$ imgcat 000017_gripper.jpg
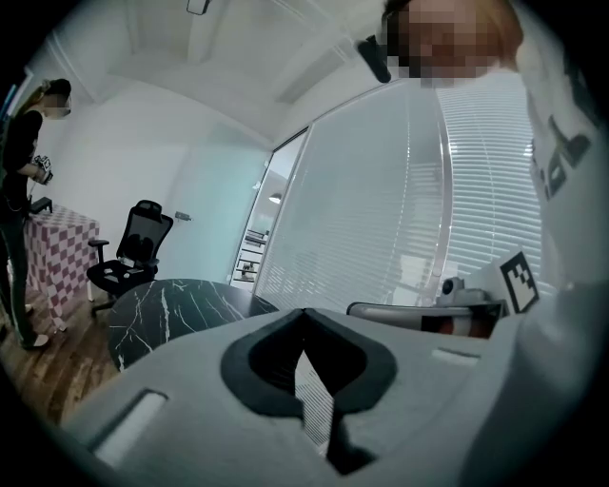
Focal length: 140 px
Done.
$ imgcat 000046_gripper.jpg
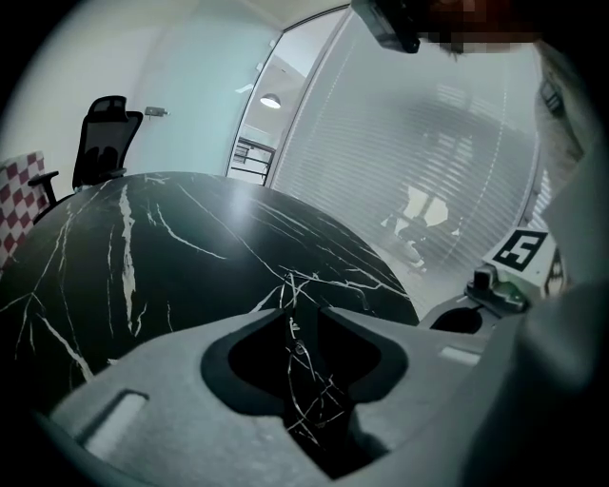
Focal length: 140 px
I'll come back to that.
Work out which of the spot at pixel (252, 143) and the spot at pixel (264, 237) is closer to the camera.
spot at pixel (264, 237)
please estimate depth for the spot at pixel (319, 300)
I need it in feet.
0.6
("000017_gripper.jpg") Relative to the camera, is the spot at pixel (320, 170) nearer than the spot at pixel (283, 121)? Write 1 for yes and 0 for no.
1
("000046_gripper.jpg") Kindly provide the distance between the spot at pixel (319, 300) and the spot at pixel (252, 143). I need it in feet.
7.4
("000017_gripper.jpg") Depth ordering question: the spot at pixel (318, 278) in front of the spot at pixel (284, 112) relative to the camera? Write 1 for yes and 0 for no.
1
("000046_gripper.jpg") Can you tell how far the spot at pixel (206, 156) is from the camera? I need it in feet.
4.0
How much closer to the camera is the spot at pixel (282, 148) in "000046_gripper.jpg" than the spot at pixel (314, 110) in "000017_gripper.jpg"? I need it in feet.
2.1
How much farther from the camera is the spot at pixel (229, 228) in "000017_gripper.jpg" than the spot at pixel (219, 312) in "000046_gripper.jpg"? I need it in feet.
5.9
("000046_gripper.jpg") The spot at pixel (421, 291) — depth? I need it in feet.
1.4
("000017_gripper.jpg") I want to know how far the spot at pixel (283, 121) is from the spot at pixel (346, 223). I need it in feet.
8.4
